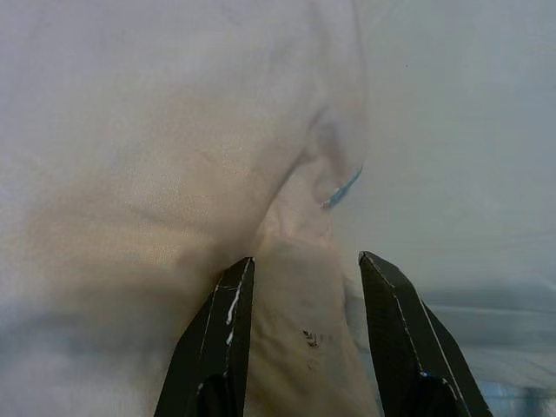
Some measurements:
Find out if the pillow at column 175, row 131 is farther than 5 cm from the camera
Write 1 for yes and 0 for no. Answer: 1
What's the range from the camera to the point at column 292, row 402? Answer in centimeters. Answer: It's 10.6 cm away.
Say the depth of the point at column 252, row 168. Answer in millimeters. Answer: Around 100 mm.
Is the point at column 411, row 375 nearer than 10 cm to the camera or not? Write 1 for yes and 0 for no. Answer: 1
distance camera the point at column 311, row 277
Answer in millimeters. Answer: The camera is 115 mm from the point at column 311, row 277.
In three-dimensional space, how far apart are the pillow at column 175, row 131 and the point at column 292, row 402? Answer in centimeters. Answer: Around 8.5 cm.
